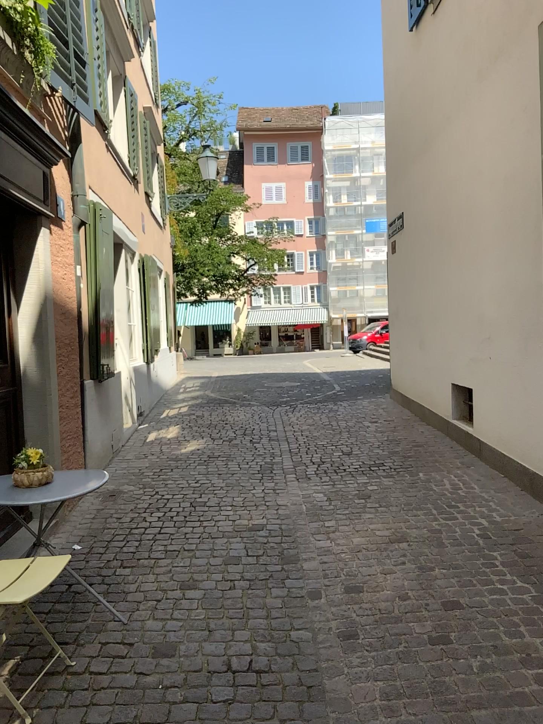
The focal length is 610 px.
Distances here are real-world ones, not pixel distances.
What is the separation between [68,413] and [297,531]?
1.84 m

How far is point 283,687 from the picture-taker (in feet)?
7.59

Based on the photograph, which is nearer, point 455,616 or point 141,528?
point 455,616

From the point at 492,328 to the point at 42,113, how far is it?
12.1 ft

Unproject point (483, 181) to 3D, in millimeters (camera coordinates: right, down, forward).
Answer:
(1690, -1433, 4848)

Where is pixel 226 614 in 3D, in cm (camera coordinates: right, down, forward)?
(-22, 119, 285)

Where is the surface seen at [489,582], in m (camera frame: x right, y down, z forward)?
(1.08, 1.11, 3.01)

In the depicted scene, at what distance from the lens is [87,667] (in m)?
2.44

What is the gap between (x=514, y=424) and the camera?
4.56 meters

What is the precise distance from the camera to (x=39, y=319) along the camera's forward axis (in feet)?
13.4

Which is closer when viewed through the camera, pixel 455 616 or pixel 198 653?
pixel 198 653

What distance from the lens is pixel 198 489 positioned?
480cm

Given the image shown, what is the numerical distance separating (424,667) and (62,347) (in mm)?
3139

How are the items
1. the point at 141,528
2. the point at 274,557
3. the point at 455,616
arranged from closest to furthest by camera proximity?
the point at 455,616, the point at 274,557, the point at 141,528

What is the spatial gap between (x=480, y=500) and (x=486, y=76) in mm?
3220

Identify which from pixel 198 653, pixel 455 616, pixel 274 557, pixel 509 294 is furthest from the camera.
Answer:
pixel 509 294

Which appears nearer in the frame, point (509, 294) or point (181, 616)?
point (181, 616)

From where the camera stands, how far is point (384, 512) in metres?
4.10

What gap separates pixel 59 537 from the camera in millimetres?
3723

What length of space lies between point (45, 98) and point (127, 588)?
3.24 m

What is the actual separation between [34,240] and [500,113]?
3467 mm

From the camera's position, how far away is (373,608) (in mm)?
2844

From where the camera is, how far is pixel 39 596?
2.91 m
